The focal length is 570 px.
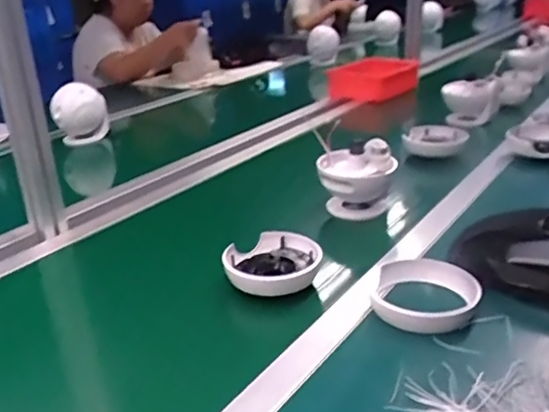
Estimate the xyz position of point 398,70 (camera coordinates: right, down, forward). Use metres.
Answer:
(0.344, -0.378, 1.590)

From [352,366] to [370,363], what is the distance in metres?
0.018

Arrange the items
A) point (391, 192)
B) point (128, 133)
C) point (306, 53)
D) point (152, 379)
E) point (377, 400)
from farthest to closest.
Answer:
1. point (306, 53)
2. point (128, 133)
3. point (391, 192)
4. point (152, 379)
5. point (377, 400)

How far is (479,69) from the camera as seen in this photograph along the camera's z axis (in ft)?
6.899

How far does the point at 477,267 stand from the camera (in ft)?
2.113

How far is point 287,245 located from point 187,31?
145.9 cm

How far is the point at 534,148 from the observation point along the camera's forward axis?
3.510ft

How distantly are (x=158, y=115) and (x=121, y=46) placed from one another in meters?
0.379

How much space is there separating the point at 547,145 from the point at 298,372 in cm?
75.6

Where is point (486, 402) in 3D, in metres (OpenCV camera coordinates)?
(0.184, 0.170, 0.500)

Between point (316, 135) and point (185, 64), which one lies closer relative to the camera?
point (316, 135)

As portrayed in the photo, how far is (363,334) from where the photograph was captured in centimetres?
60.0

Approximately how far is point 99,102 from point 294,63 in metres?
1.262

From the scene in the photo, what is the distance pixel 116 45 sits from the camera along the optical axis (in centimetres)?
201.3

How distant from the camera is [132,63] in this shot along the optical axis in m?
1.936

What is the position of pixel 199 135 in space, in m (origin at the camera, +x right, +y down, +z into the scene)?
(-0.270, -0.253, 2.037)

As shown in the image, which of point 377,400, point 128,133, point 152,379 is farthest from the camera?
point 128,133

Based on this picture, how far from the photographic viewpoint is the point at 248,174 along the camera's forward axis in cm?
102.4

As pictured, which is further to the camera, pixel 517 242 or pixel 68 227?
pixel 68 227

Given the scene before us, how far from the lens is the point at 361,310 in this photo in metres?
0.621

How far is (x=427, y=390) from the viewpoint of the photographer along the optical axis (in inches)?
20.21

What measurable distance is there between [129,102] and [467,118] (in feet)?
4.086

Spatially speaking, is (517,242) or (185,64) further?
(185,64)
